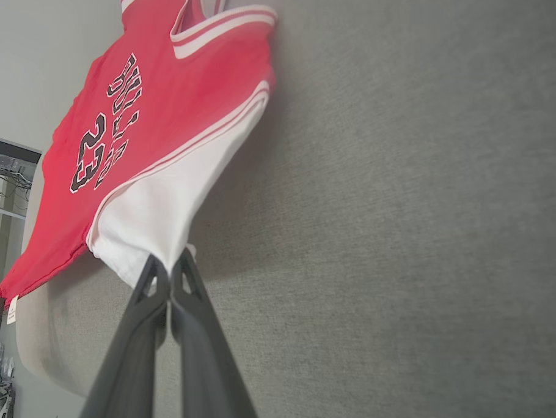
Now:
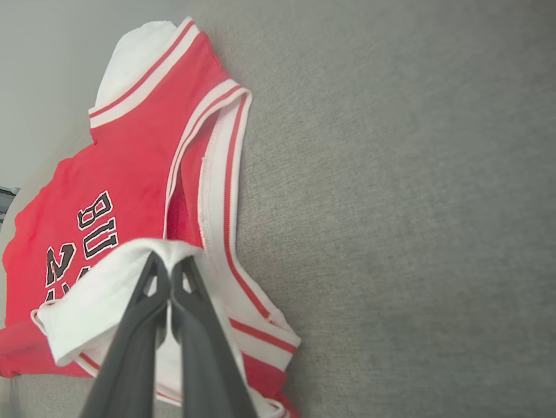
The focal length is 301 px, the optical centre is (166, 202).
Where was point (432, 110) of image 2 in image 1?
out of view
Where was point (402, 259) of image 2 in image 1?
[395, 30]
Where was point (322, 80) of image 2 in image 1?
out of view
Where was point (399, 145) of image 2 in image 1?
out of view
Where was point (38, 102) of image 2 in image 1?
[67, 58]
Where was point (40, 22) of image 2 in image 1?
out of view
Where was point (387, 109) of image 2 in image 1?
out of view
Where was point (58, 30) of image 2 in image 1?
out of view
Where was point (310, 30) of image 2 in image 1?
out of view
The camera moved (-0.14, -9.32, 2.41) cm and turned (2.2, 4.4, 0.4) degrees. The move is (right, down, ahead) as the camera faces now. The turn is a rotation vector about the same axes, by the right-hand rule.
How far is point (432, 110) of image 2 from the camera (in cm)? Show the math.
In image 1: out of view, so can't triangulate
Depth ≈ 11.9 cm
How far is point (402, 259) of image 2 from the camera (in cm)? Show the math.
In image 1: (395, 30)
Lens distortion: too large to triangulate
Depth ≈ 11.5 cm
